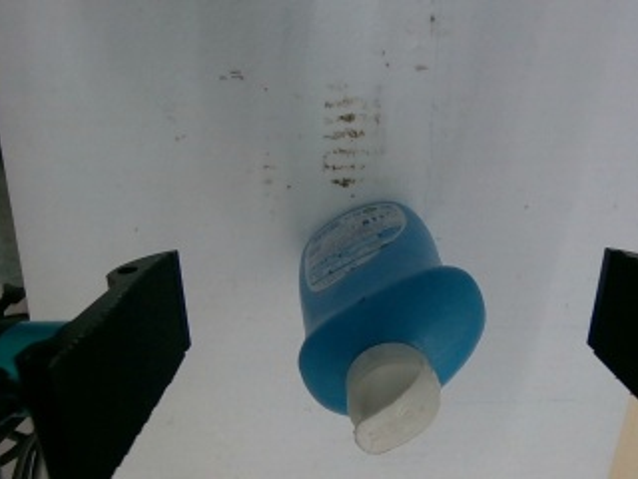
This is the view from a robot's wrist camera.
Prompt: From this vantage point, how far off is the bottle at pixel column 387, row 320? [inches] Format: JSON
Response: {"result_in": 6.5}

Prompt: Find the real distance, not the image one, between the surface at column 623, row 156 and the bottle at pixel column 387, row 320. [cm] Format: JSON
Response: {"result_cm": 26.6}

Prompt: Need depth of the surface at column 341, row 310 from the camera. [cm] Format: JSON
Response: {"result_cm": 17.4}

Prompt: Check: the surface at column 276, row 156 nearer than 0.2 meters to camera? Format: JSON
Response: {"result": false}

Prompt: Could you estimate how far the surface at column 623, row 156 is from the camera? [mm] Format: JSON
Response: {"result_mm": 311}

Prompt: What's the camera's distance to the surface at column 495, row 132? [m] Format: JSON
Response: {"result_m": 0.307}

